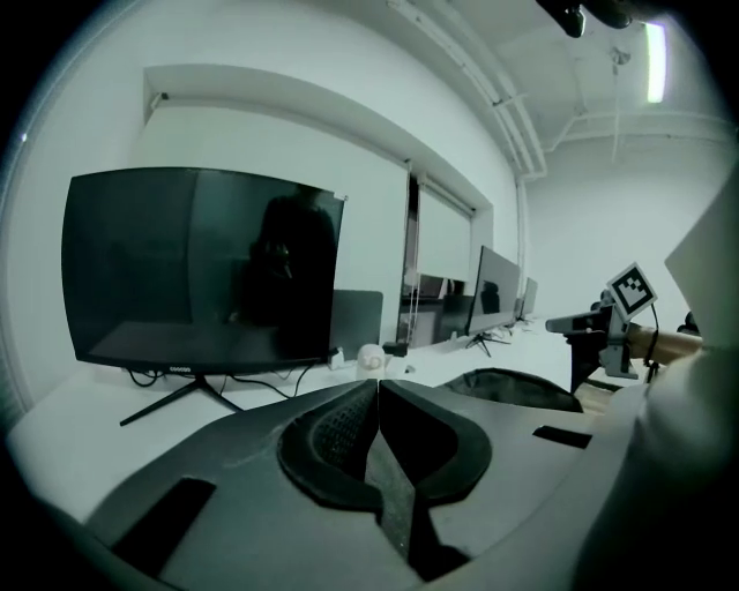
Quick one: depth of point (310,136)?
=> 55.0 cm.
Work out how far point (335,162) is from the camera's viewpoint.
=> 62.8 cm.
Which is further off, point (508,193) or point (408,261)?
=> Point (508,193).
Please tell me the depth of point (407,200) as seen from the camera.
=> 86.7 cm.
